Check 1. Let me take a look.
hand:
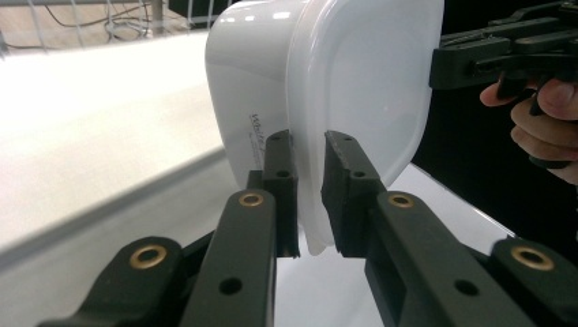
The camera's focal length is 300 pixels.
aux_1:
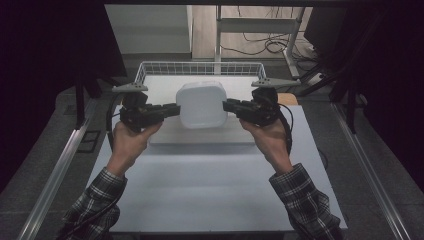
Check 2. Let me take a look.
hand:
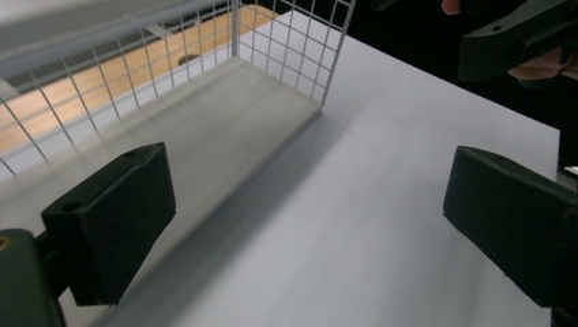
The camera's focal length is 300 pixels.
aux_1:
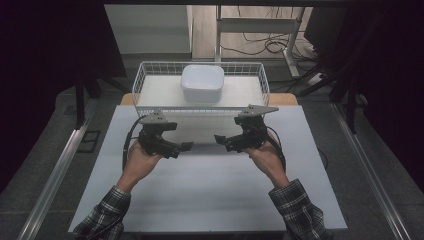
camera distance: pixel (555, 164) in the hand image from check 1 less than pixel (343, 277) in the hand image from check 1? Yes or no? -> Yes
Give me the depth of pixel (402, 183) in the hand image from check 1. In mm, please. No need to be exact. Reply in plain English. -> Along the camera's viewing axis, pixel (402, 183) in the hand image from check 1 is 553mm out.
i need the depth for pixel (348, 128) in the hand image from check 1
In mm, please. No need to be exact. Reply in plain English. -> Along the camera's viewing axis, pixel (348, 128) in the hand image from check 1 is 165mm out.
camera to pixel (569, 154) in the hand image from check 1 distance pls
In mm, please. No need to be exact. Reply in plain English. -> By my estimate, pixel (569, 154) in the hand image from check 1 is 186mm from the camera.
